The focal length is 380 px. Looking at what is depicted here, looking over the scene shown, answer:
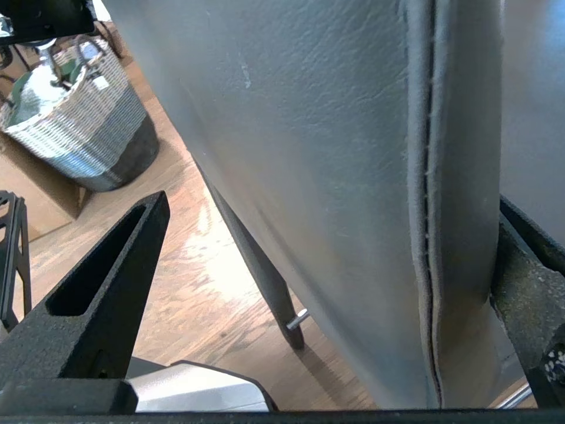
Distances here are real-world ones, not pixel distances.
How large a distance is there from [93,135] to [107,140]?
58 mm

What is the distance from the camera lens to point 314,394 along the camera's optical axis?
739 millimetres

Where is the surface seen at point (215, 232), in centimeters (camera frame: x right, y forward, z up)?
(-20.4, 115.2, -6.3)

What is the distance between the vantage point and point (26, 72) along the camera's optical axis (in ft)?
4.372

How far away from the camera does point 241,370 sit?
840 millimetres

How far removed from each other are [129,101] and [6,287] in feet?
3.802

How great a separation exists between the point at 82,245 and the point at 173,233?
0.391 m

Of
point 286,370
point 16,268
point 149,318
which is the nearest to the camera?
point 16,268

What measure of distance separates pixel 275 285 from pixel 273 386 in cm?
27.3

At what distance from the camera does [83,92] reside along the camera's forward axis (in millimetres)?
1203

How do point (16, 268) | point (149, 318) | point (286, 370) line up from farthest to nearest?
1. point (149, 318)
2. point (286, 370)
3. point (16, 268)

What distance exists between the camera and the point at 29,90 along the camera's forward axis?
131.0 centimetres

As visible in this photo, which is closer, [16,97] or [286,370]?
[286,370]

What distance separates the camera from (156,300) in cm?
106.4

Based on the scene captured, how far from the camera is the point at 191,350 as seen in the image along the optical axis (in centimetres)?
92.4

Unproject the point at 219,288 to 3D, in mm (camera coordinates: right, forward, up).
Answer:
(-167, 1012, -204)

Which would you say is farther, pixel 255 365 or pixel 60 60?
pixel 60 60

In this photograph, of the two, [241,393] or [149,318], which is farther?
[149,318]

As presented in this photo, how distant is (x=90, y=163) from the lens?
1.308m

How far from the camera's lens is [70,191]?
1447 millimetres

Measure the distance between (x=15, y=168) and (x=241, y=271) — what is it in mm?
838

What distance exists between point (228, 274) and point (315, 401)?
41.4 cm

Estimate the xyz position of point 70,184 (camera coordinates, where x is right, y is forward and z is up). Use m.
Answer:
(-0.822, 1.461, 0.108)
